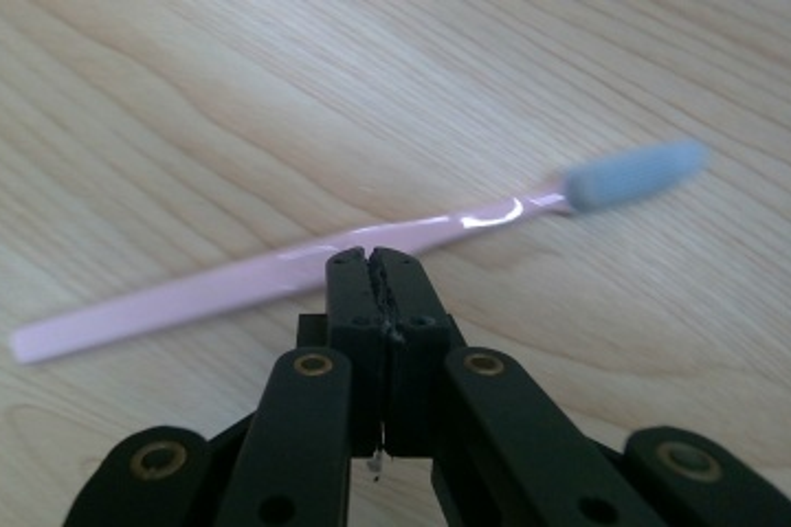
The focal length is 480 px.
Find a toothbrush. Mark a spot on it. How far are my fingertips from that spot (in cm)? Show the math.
Where the fingertips would meet: at (368, 291), depth ≈ 11.2 cm
Toothbrush: at (627, 176), depth ≈ 11.8 cm
Ahead = object depth - fingertip depth = 11.8 - 11.2 = 0.6 cm
Right of the fingertips ≈ 6.5 cm
Down from the fingertips ≈ -2.8 cm
Straight-line distance = √(ahead² + right² + down²) = √(0.6² + 6.5² + (-2.8)²) = 7.1 cm
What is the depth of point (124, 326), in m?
0.141
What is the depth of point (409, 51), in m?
0.123
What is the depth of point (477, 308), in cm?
12.6
